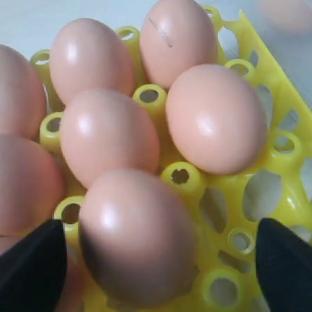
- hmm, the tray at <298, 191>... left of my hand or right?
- Right.
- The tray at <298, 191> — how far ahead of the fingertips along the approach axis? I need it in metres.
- About 0.035 m.
